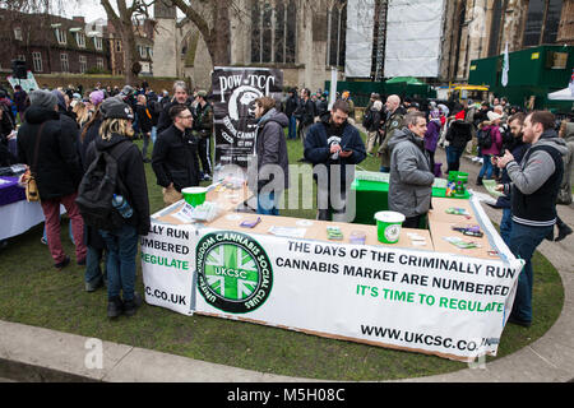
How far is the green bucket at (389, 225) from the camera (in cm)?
330.1
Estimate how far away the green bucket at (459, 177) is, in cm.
496.1
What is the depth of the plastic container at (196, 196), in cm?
379.5
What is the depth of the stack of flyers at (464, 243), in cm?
333.2
